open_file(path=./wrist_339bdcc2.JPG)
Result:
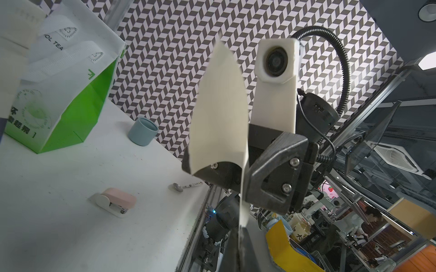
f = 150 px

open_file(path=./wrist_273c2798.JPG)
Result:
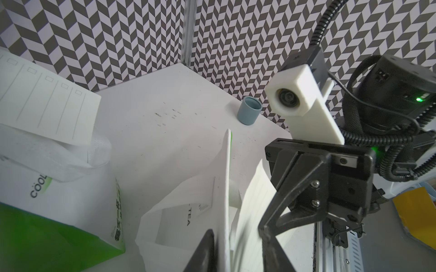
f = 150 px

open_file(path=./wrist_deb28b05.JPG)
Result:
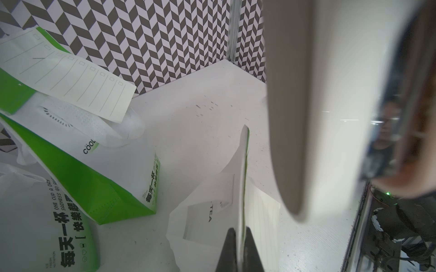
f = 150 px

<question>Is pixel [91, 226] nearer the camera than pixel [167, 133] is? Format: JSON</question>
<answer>{"value": true}</answer>
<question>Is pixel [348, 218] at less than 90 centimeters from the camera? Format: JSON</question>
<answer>{"value": true}</answer>
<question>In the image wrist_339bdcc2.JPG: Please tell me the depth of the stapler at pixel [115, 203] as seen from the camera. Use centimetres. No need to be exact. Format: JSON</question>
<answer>{"value_cm": 31}</answer>
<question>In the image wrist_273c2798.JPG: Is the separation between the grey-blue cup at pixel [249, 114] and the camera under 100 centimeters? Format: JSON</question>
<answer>{"value": true}</answer>
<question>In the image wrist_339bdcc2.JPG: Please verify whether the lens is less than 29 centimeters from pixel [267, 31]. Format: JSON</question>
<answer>{"value": false}</answer>
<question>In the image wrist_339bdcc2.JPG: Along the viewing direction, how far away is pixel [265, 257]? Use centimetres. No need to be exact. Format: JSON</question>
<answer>{"value_cm": 58}</answer>
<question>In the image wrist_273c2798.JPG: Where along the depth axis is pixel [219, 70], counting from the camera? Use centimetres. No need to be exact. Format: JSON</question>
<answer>{"value_cm": 70}</answer>
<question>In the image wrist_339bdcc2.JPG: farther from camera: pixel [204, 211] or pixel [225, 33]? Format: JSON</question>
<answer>{"value": "pixel [225, 33]"}</answer>
